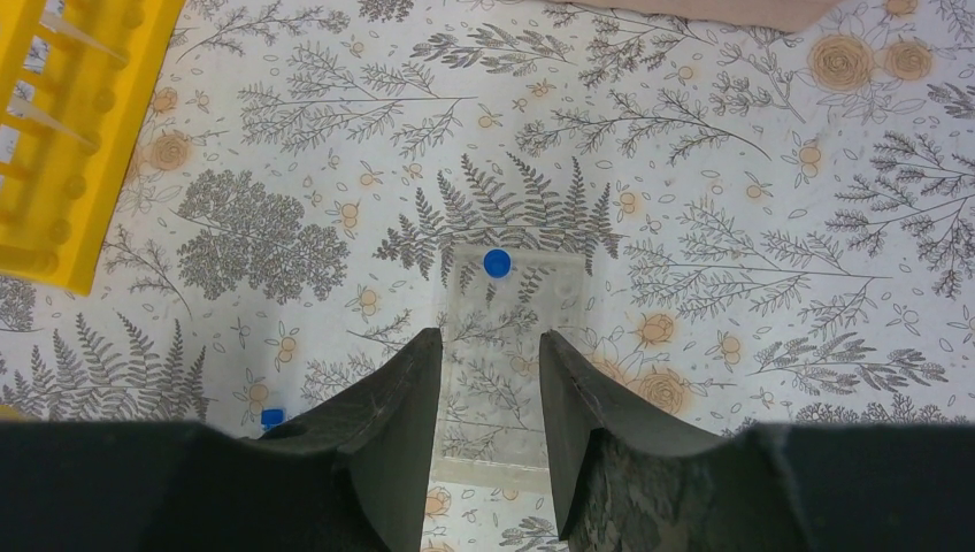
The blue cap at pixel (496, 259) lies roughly 3.4 in from the fingertips.
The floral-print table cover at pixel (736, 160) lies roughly 9.7 in from the fingertips.
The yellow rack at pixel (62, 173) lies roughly 14.1 in from the fingertips.
